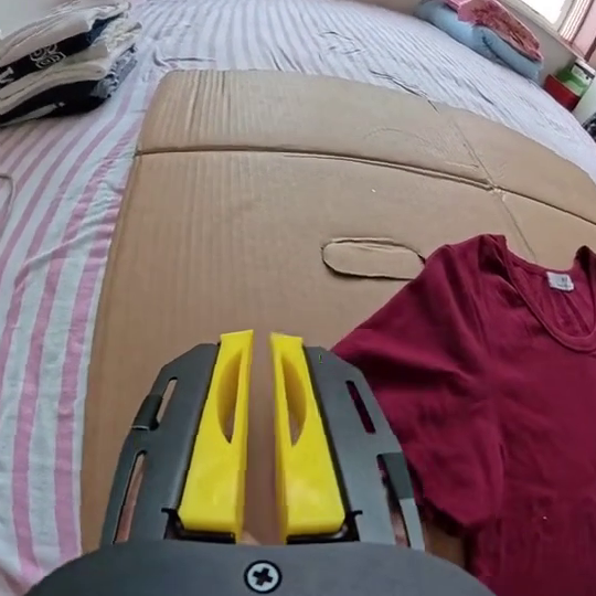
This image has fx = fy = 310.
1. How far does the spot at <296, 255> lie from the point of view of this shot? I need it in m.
Maybe 0.355 m.
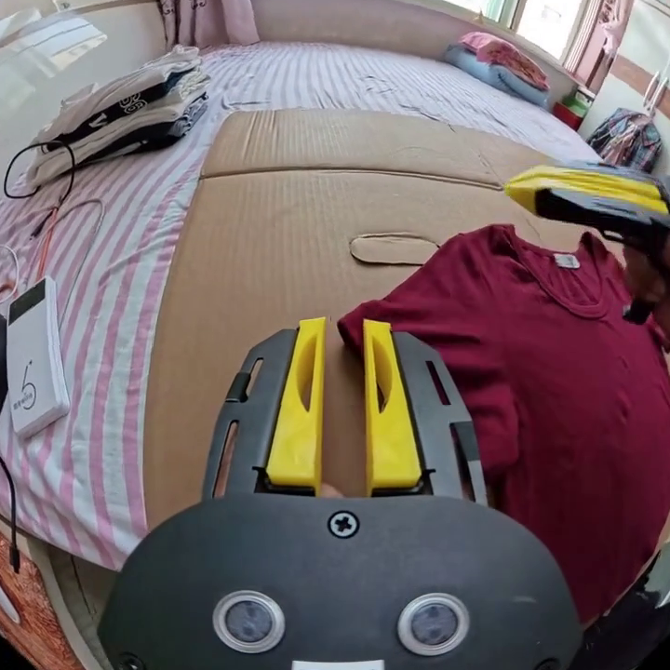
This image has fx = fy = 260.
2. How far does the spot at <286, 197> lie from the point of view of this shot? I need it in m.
Maybe 0.370 m.
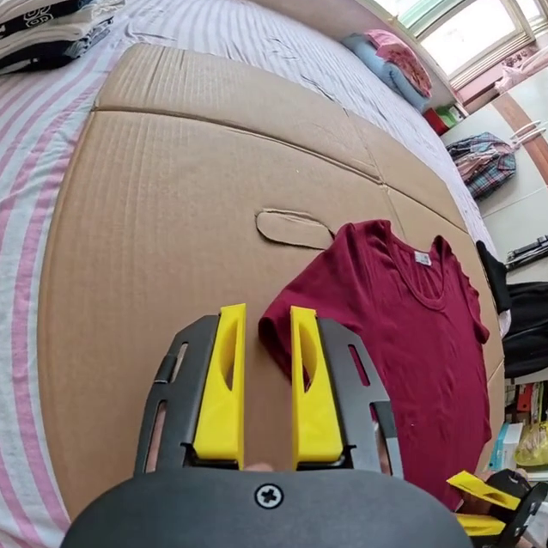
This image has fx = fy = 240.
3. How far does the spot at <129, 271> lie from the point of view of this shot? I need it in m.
Maybe 0.205 m.
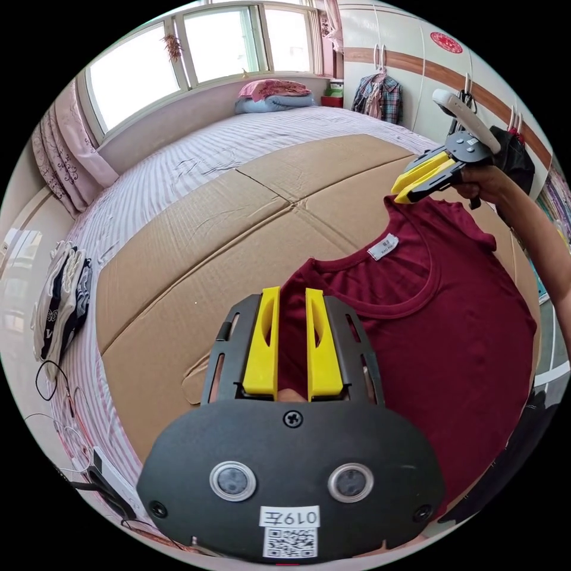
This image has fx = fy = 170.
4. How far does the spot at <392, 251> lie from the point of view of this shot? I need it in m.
Maybe 0.264 m.
